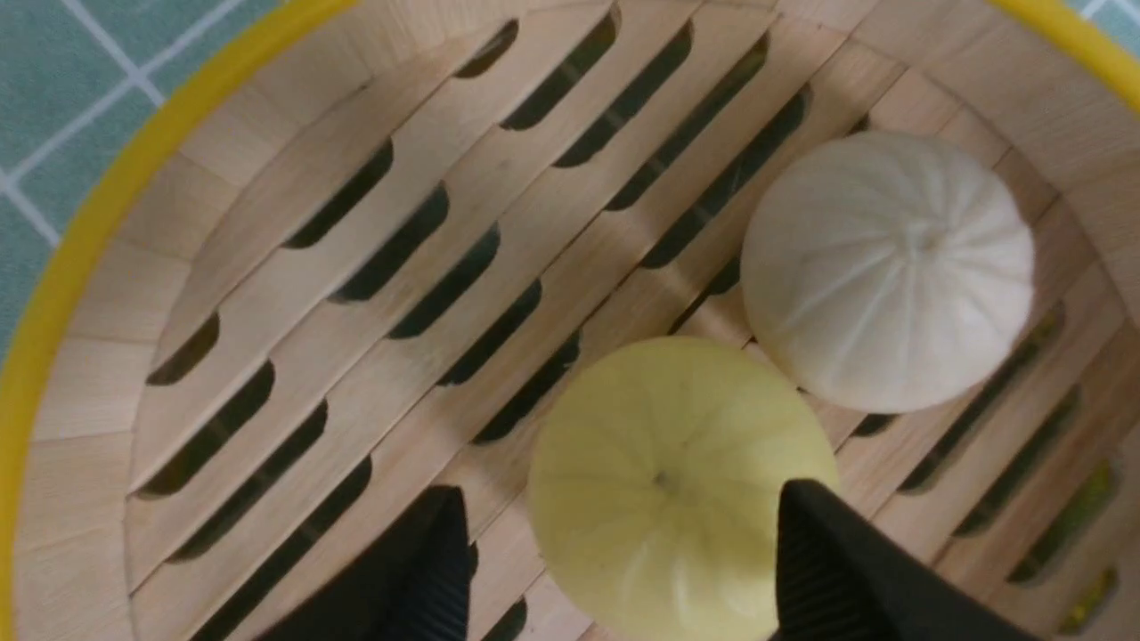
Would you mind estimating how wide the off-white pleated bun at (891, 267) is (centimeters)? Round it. 5 centimeters
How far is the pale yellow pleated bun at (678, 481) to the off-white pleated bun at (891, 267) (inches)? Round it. 2 inches
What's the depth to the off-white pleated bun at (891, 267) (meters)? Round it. 0.14 meters
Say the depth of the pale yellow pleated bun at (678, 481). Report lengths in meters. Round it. 0.13 meters
